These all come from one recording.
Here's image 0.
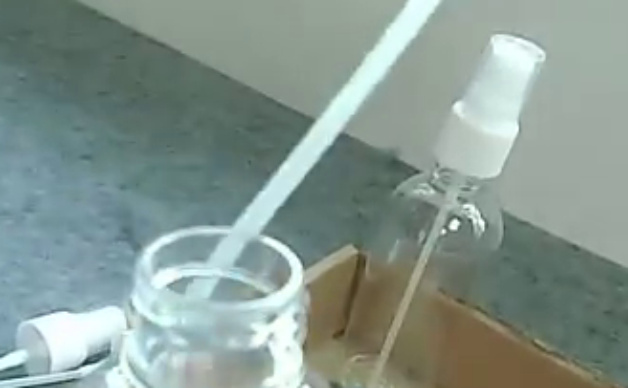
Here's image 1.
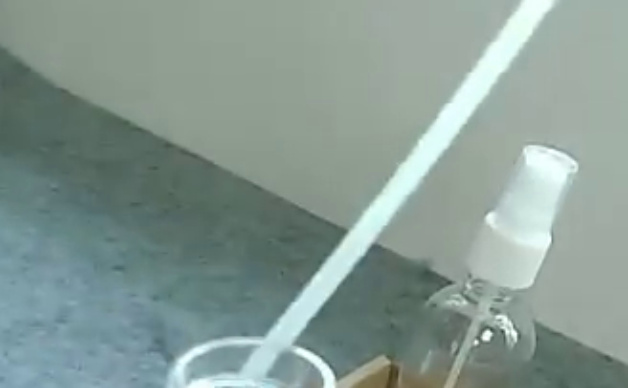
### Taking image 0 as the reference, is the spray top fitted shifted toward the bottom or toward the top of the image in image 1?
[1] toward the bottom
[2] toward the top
1

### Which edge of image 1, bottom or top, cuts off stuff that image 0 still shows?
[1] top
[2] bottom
2

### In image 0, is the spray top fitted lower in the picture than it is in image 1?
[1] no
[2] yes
1

